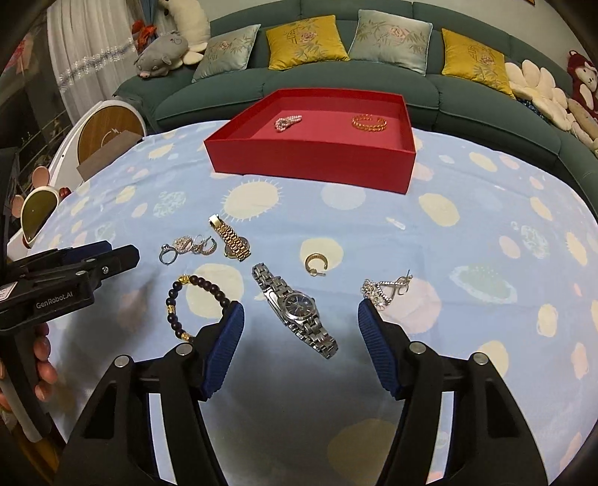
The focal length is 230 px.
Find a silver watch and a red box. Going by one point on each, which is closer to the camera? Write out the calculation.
Silver watch: pixel (293, 307), depth ≈ 15.1 cm
Red box: pixel (322, 147), depth ≈ 20.8 cm
Comparison: 15.1 < 20.8
Answer: silver watch
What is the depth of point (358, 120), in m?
0.35
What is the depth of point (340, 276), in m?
0.17
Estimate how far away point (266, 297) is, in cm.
16.3
